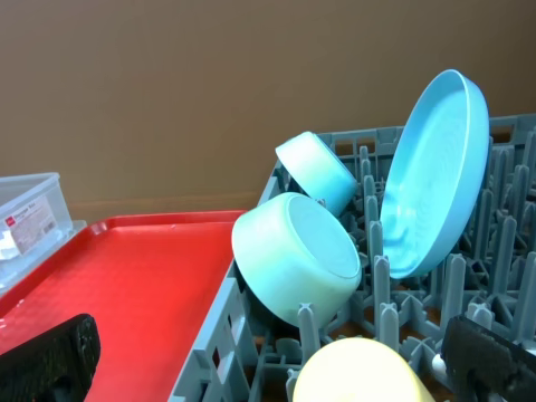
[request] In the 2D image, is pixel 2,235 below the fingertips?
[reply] No.
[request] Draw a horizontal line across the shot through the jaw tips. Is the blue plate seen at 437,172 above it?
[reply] Yes.
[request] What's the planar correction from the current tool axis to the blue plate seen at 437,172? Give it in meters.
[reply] Right 0.155 m / down 0.046 m.
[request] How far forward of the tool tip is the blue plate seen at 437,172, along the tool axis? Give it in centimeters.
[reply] 25.0 cm.
